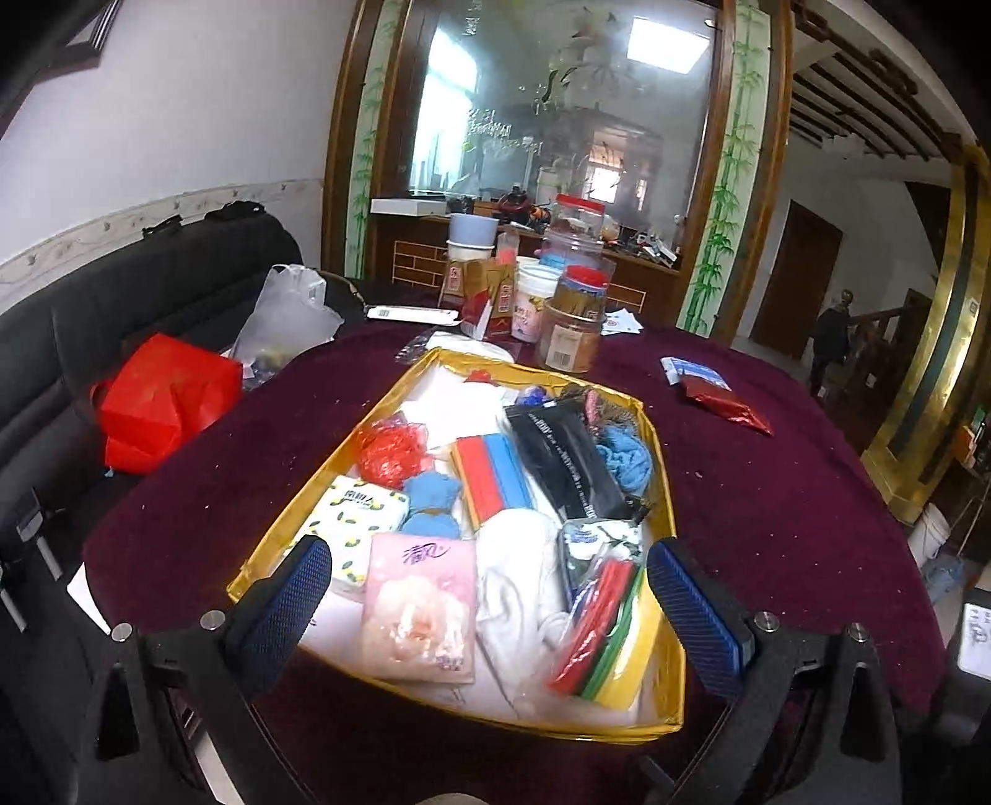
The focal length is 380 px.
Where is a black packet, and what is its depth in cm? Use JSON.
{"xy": [555, 445], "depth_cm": 28.3}
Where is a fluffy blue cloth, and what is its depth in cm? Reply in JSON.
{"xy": [627, 457], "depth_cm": 28.4}
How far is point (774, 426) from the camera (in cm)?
48.4
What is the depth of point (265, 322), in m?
0.821
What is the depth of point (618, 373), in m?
0.514
